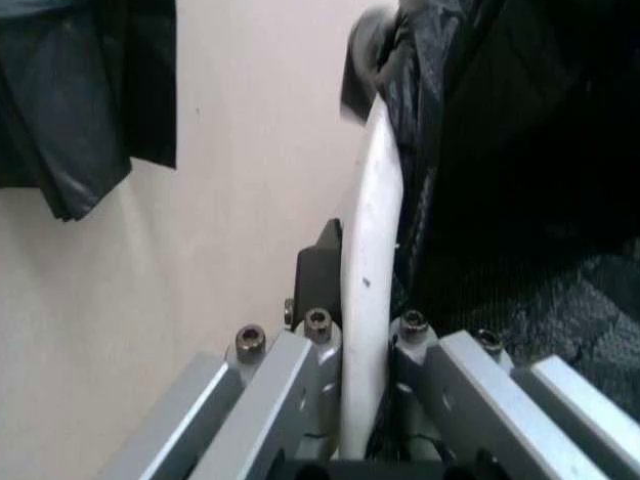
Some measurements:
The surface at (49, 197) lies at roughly 0.271 m from the camera.
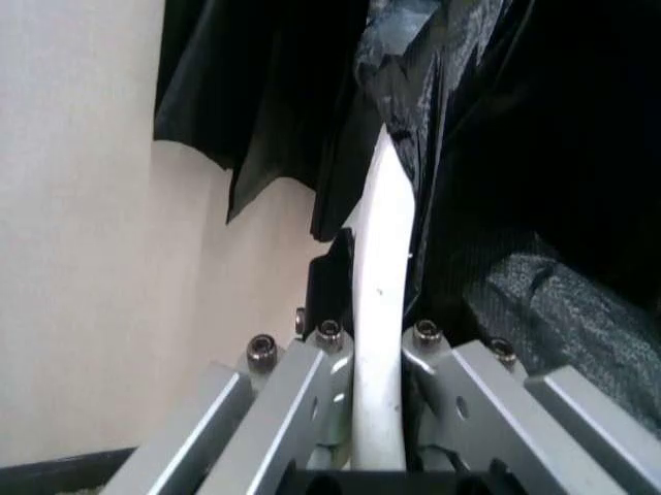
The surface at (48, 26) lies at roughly 0.205 m from the camera.
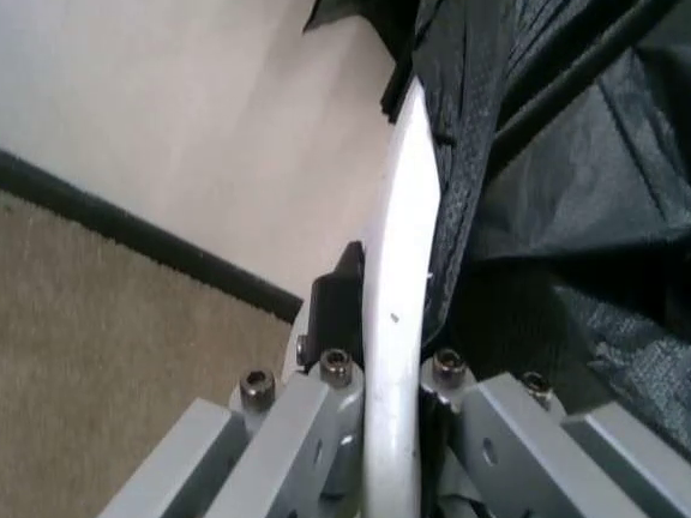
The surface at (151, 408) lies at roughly 0.482 m from the camera.
